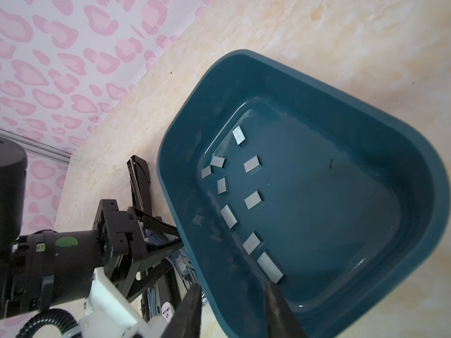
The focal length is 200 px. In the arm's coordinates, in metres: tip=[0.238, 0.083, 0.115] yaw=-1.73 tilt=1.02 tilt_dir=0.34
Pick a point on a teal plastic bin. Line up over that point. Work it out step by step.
Teal plastic bin: pixel (381, 148)
Where the gripper would land: (304, 279)
Gap right in the image ≈ 0.074 m
Gap up in the image ≈ 0.078 m
Image right, in the arm's axes = (cos(yaw), sin(yaw)) = (cos(-1.73), sin(-1.73)) = (-0.159, -0.987)
Image up, in the arm's axes = (-sin(yaw), cos(yaw)) = (0.987, -0.159)
Move = gap right × image right + gap up × image up = 0.074 × (-0.159, -0.987) + 0.078 × (0.987, -0.159) = (0.065, -0.085) m
New position = tip + move = (0.238, 0.083) + (0.065, -0.085) = (0.303, -0.002) m
Length of the move = √(0.065² + (-0.085)²) = 0.107 m
Lined up before the move (within 0.02 m)? 0.107 ≥ 0.02, so no
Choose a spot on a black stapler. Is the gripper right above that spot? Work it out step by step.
Black stapler: pixel (138, 173)
Where the gripper would land: (304, 279)
Gap right in the image ≈ -0.268 m
Gap up in the image ≈ 0.155 m
Image right, in the arm's axes = (cos(yaw), sin(yaw)) = (cos(-1.73), sin(-1.73)) = (-0.159, -0.987)
Image up, in the arm's axes = (-sin(yaw), cos(yaw)) = (0.987, -0.159)
Move = gap right × image right + gap up × image up = -0.268 × (-0.159, -0.987) + 0.155 × (0.987, -0.159) = (0.196, 0.240) m
New position = tip + move = (0.238, 0.083) + (0.196, 0.240) = (0.434, 0.323) m
Length of the move = √(0.196² + 0.240²) = 0.310 m
Lined up (within 0.02 m)? 0.310 ≥ 0.02, so no
